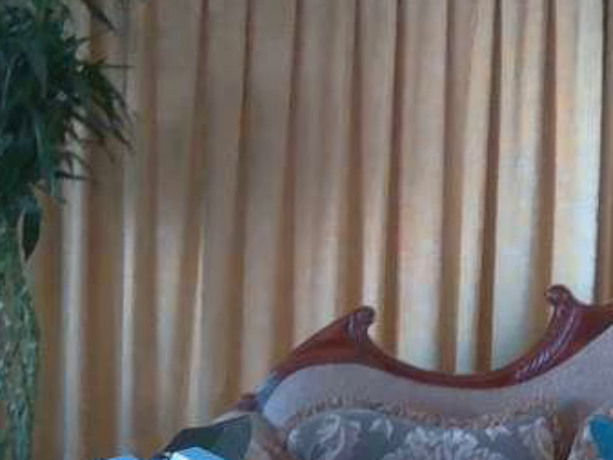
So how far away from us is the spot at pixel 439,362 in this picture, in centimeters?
About 251.9 cm
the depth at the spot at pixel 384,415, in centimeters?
About 178.3 cm
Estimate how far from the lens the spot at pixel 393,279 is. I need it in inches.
About 101.3 in
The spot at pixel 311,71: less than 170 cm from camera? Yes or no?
No
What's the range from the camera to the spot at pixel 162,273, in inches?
About 104.2 in
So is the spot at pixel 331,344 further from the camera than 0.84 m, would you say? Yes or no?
Yes
